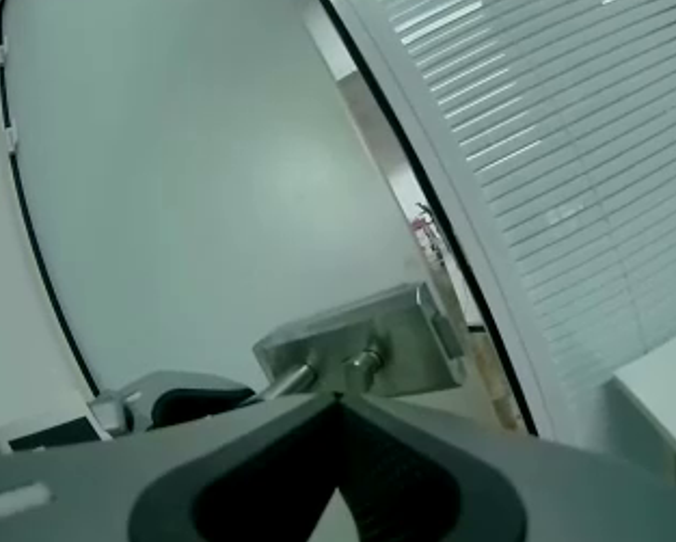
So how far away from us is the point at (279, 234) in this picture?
48.0 centimeters
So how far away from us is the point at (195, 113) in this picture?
47.2 centimeters
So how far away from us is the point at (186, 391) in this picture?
24.8 centimeters
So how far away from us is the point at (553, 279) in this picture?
39.3 centimeters
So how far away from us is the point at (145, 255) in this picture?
55.7 centimeters
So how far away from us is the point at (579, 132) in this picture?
34.4 centimeters
